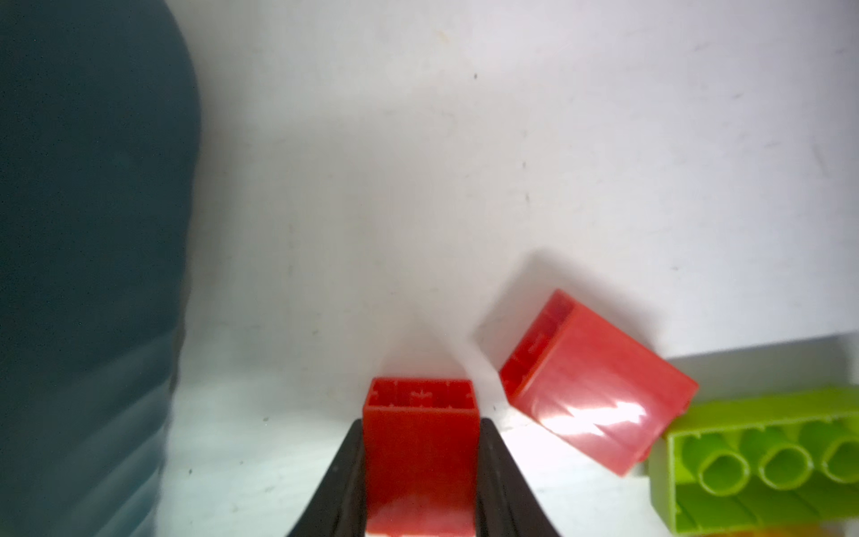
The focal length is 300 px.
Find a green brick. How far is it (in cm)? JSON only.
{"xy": [753, 463], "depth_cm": 8.5}
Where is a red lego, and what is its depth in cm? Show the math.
Position in the image: (583, 377)
Opposite edges: (561, 437), (629, 336)
Size in pixels = √((629 - 561)² + (437 - 336)²) = 122 px
True size ≈ 3.1 cm
Distance = focal length × true size / size in pixels = 300 × 3.1 / 122 = 7.6 cm
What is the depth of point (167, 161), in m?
0.073
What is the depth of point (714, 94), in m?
0.077
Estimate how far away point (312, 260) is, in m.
0.093
